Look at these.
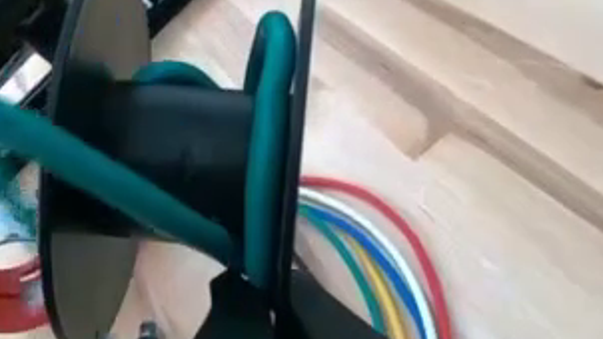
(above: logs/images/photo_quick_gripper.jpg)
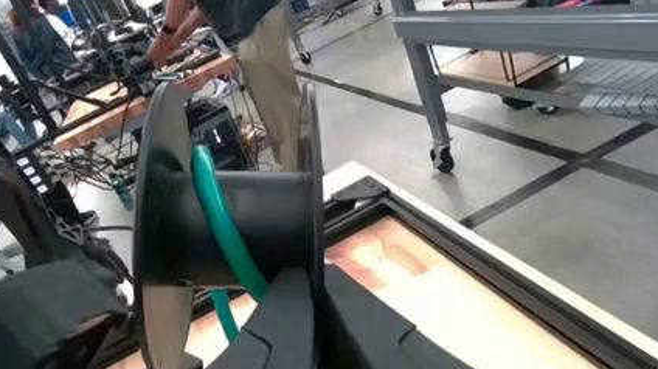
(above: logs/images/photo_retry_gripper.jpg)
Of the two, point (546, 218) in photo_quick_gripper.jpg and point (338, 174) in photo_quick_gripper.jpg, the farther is point (338, 174) in photo_quick_gripper.jpg.
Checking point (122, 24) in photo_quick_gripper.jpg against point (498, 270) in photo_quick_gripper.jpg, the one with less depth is point (122, 24) in photo_quick_gripper.jpg.
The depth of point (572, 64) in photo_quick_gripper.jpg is 35.6 centimeters.
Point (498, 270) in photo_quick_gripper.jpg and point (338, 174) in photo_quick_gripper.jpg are 11.6 centimeters apart.
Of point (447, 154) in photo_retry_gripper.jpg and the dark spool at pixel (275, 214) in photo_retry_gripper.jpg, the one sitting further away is point (447, 154) in photo_retry_gripper.jpg.
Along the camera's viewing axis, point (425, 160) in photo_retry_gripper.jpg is 243.8 centimeters out.
